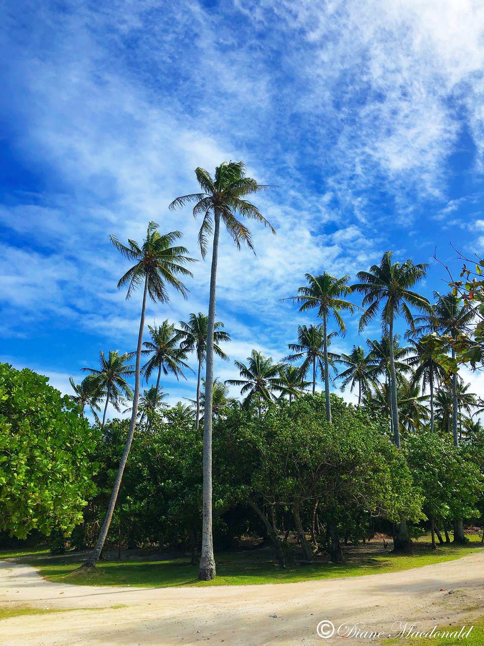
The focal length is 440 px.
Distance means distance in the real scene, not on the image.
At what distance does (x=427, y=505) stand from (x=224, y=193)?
20.3m

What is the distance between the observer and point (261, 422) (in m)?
22.2

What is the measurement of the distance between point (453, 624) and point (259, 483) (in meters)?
11.9

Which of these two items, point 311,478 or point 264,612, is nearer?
point 264,612

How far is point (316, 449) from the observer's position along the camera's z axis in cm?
2017

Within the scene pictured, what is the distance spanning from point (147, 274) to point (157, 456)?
1040cm

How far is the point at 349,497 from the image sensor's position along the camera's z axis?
20.5m

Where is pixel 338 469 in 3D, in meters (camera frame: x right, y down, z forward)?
(4.47, 6.77, 20.28)

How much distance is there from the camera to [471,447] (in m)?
32.1

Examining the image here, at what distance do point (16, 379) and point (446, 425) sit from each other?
157 ft

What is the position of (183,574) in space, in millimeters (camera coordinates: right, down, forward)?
(-2698, 11538, 20172)

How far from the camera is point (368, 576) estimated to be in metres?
17.4

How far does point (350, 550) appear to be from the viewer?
28625mm

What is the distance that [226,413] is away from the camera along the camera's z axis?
23.0m

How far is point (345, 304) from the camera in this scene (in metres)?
29.5

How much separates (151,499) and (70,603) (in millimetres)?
9948

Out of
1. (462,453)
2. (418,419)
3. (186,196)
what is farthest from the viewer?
(418,419)

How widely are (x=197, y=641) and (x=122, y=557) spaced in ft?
81.1

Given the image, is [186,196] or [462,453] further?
[462,453]

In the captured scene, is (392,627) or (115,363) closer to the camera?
(392,627)

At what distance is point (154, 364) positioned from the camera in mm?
38469

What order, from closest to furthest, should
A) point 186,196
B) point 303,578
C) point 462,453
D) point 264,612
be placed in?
point 264,612, point 303,578, point 186,196, point 462,453

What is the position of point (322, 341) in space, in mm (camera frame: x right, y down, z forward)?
(7236, 1661, 39406)
